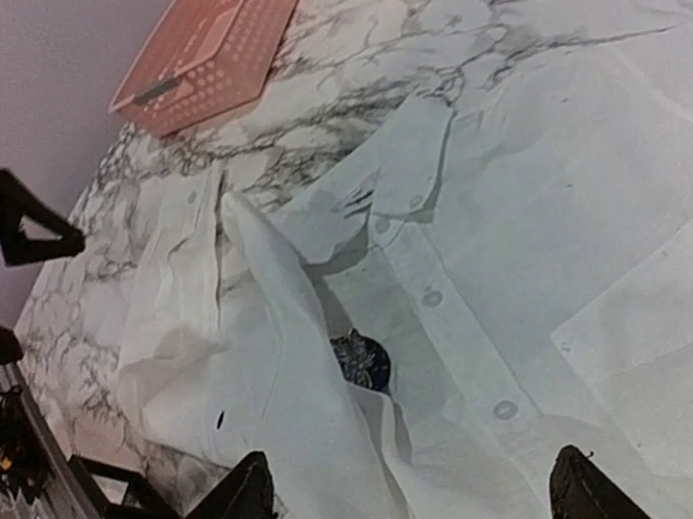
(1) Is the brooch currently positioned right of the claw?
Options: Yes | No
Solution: No
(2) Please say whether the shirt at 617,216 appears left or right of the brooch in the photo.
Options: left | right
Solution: right
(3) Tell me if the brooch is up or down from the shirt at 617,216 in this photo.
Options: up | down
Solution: down
